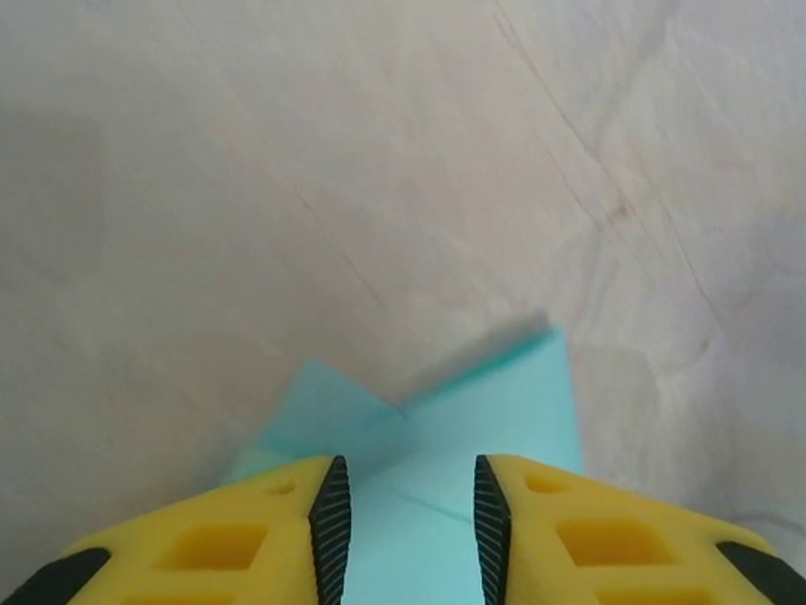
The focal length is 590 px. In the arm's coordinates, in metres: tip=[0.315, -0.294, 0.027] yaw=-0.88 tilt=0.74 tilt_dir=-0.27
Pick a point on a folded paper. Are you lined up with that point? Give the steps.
Folded paper: pixel (458, 427)
Going straight down, the gripper lands at: (378, 467)
Gap right in the image ≈ 0.017 m
Gap up in the image ≈ 0.004 m
Image right, in the arm's axes = (cos(yaw), sin(yaw)) = (cos(-0.88), sin(-0.88)) = (0.637, -0.771)
Image up, in the arm's axes = (-sin(yaw), cos(yaw)) = (0.771, 0.637)
Move = gap right × image right + gap up × image up = 0.017 × (0.637, -0.771) + 0.004 × (0.771, 0.637) = (0.014, -0.011) m
Target = tip + move = (0.315, -0.294) + (0.014, -0.011) = (0.329, -0.305) m
Length of the move = √(0.014² + (-0.011)²) = 0.018 m
Lined up (within 0.02 m)? 0.018 < 0.02, so yes
